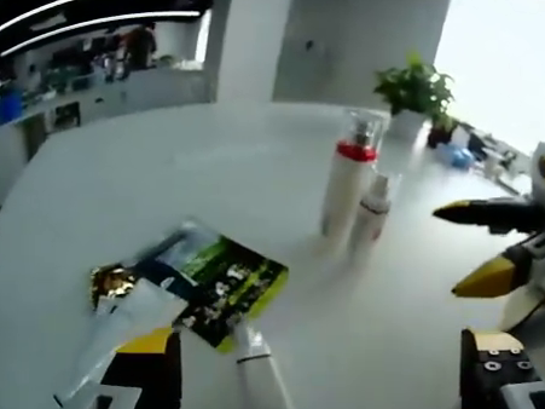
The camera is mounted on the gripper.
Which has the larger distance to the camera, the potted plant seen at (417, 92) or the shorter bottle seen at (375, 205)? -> The potted plant is deeper.
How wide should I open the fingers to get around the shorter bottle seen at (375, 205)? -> It measures about 3.0 centimetres.
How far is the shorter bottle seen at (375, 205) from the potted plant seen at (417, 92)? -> Looks like 83.2 centimetres.
